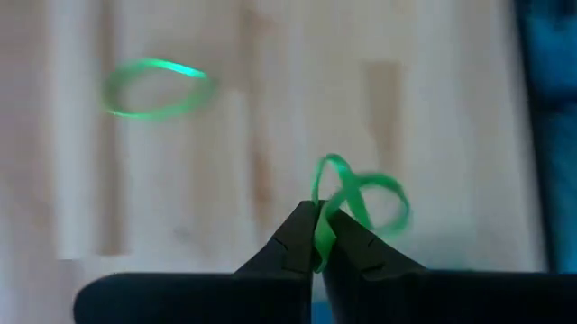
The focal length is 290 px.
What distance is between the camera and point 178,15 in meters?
0.216

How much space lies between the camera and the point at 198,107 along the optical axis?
0.701 feet

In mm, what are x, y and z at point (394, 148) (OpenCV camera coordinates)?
(81, -13, 228)

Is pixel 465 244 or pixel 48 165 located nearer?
pixel 48 165

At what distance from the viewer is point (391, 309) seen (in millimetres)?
46

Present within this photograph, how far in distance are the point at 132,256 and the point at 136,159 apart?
68 millimetres

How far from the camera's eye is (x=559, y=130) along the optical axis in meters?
0.238

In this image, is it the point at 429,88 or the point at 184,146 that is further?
the point at 429,88

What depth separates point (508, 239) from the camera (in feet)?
0.765

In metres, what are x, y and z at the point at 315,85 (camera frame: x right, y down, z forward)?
(0.019, -0.061, 0.224)

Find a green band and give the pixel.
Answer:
(361,193)

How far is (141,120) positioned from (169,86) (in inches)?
1.25

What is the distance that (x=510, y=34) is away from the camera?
0.243 metres

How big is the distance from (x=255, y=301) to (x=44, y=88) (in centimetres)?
24.8

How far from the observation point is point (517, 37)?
9.57 inches

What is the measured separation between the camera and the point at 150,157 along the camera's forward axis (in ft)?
0.682

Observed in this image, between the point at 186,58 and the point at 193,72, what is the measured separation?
0.040 ft
